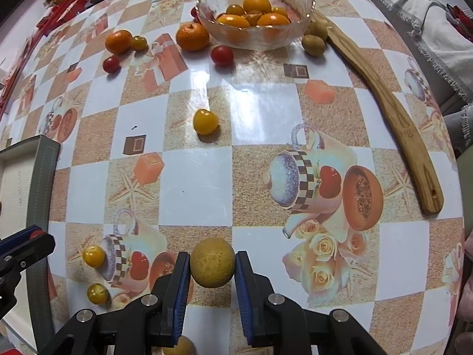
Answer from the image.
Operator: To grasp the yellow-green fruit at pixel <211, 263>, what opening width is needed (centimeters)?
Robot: 2.3 cm
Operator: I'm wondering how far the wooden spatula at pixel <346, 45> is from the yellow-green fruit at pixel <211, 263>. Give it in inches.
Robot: 9.9 in
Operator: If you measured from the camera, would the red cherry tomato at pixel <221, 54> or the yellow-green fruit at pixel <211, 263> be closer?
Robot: the yellow-green fruit
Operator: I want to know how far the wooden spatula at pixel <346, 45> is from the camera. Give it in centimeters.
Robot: 15.1 cm
